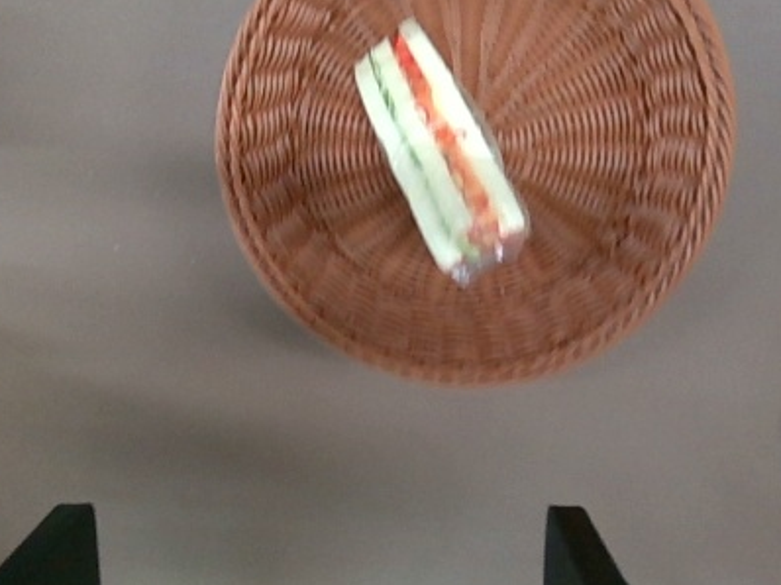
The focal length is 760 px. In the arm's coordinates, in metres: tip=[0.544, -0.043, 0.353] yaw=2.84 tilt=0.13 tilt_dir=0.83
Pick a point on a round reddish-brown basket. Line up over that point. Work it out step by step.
Round reddish-brown basket: pixel (572, 26)
Going straight down, the gripper lands at: (390, 208)
Offset right in the picture: about 0.110 m
Offset up in the picture: about 0.110 m
Picture right, in the arm's axes = (cos(yaw), sin(yaw)) = (cos(2.84), sin(2.84)) = (-0.955, 0.297)
Picture up, in the arm's axes = (-sin(yaw), cos(yaw)) = (-0.297, -0.955)
Move = offset right * picture right + offset up * picture up = 0.110 * (-0.955, 0.297) + 0.110 * (-0.297, -0.955) = (-0.138, -0.072) m
Target = tip + move = (0.544, -0.043) + (-0.138, -0.072) = (0.406, -0.115) m
Length of the move = sqrt((-0.138)^2 + (-0.072)^2) = 0.156 m
Lined up before moving (within 0.02 m)? 0.156 >= 0.02, so no
